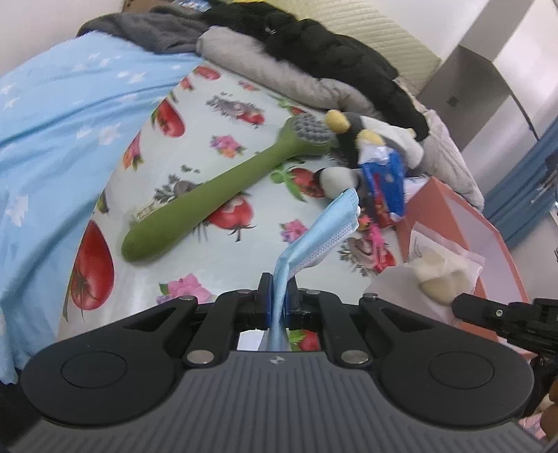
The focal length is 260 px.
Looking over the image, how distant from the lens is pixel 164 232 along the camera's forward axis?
230 millimetres

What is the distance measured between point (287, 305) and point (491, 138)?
2417 millimetres

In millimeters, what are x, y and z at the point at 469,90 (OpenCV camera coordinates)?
(1725, -1161, 1664)

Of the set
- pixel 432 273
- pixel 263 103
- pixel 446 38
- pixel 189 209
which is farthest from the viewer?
pixel 446 38

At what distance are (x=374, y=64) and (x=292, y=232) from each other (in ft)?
2.069

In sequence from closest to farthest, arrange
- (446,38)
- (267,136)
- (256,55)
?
(267,136), (256,55), (446,38)

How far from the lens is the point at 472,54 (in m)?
1.312

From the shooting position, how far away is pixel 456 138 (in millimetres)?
1798

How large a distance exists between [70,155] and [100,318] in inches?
8.05

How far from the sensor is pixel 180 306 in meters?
0.089

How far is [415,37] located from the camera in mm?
1500

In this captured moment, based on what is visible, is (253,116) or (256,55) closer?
(253,116)

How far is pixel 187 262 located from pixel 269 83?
1.793 feet

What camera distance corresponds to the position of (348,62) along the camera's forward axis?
2.133 ft

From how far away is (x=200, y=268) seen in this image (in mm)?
250

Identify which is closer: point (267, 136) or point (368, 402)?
point (368, 402)

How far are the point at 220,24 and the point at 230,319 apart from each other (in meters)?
0.990

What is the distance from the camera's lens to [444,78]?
5.484 ft

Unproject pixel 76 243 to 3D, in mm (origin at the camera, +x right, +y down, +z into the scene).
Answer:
(-193, 23, 194)

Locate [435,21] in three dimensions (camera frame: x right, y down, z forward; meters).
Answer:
(1.272, -1.608, 1.360)

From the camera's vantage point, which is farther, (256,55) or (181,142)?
(256,55)

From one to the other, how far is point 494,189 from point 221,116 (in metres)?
2.742

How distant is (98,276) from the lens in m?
0.170
